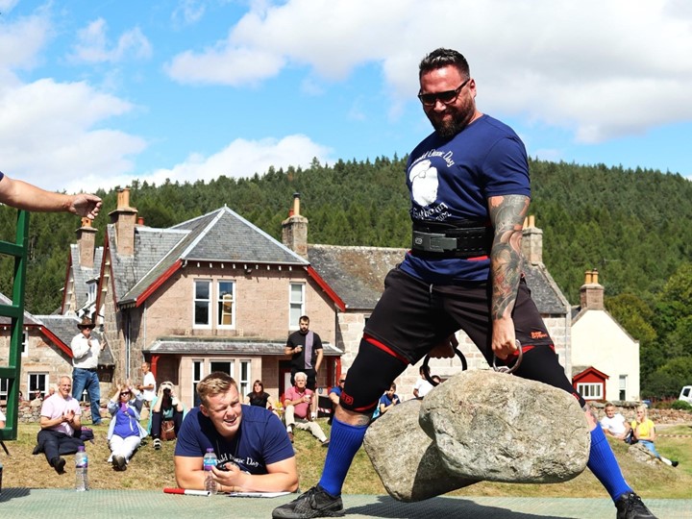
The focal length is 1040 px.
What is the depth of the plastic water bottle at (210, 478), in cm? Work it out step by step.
Opposite edges: (210, 447), (210, 494)
True span ≈ 28.2 cm
Span in pixels = 494 - 447 = 47 px
Distance from the camera = focal length × true span / span in pixels = 1040 × 28.2 / 47 = 624.0 cm
